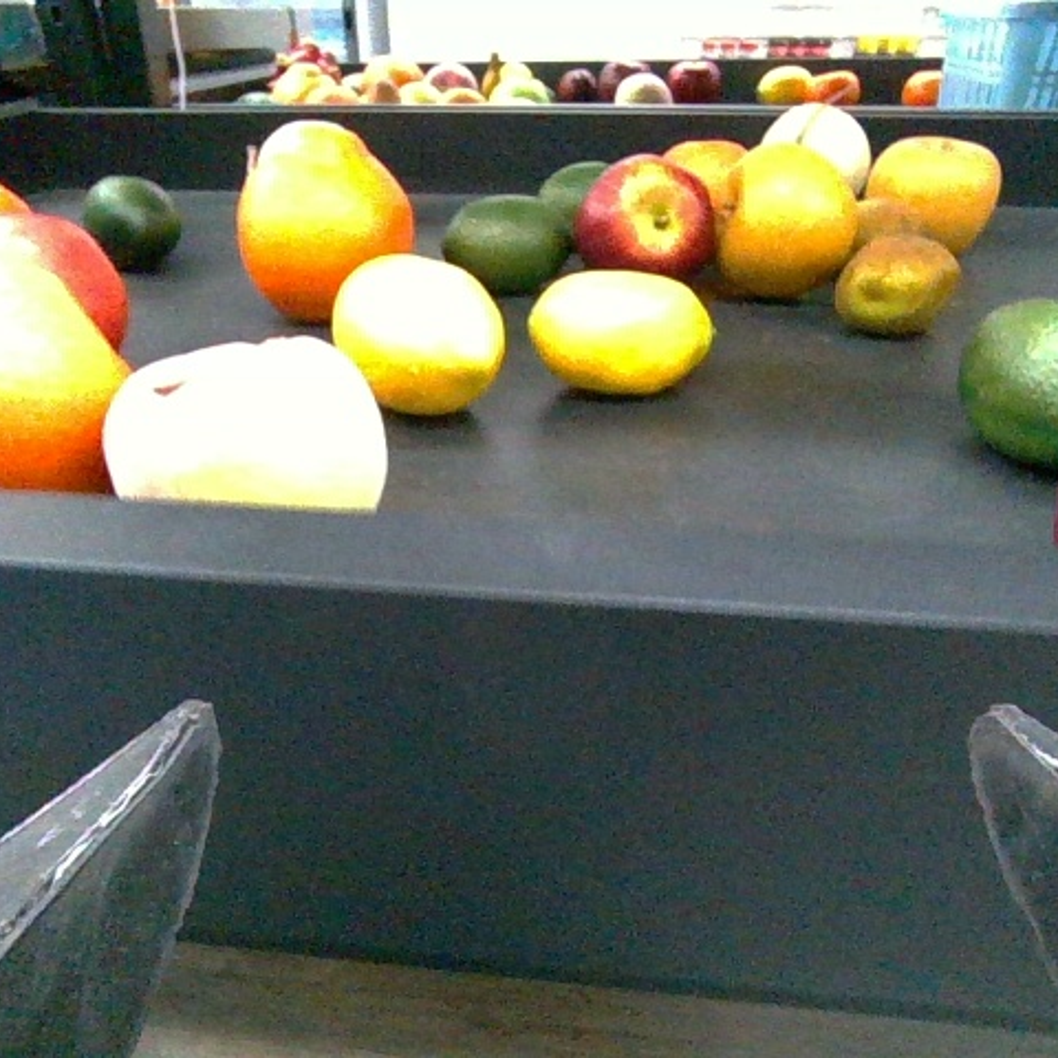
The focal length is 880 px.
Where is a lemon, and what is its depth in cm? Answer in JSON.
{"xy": [417, 331], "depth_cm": 35.1}
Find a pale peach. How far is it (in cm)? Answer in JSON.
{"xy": [247, 426], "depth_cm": 22.4}
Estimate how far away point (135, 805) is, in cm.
8.0
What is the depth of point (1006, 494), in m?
0.31
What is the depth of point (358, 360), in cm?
36.0
